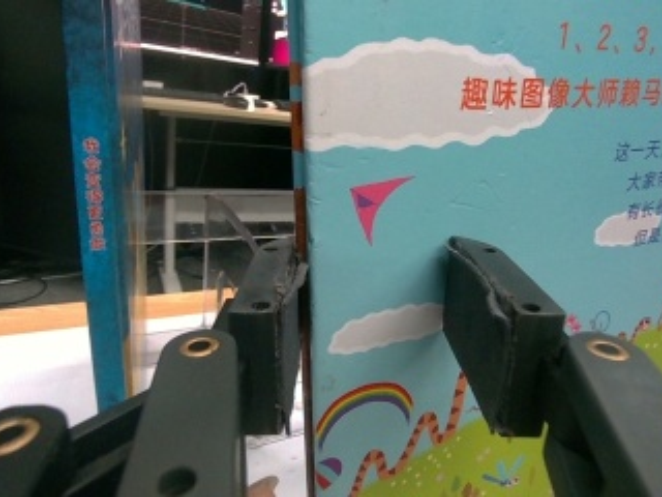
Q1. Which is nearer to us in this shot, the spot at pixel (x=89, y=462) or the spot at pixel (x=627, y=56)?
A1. The spot at pixel (x=89, y=462).

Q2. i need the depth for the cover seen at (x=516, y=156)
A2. Roughly 0.096 meters.

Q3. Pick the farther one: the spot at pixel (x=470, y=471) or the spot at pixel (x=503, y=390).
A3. The spot at pixel (x=470, y=471).

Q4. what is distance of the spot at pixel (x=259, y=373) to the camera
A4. Roughly 0.074 meters.

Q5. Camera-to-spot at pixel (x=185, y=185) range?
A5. Roughly 1.881 meters.

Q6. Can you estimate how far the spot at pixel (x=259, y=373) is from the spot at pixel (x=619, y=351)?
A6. Roughly 0.055 meters.

